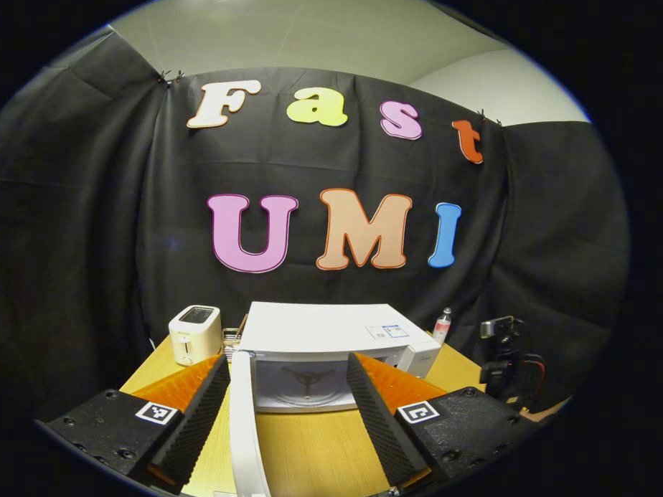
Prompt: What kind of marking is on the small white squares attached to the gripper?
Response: Black-and-white square tag patterns

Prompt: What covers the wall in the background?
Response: A black cloth or curtain

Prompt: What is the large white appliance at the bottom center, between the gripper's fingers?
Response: A microwave oven with its door open

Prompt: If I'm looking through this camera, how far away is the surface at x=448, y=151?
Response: Approx. 848 millimetres.

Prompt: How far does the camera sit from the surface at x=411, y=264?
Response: Approx. 822 millimetres.

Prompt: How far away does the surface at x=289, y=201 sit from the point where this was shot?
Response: Approx. 710 millimetres.

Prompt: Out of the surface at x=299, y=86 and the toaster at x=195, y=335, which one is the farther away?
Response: The surface at x=299, y=86.

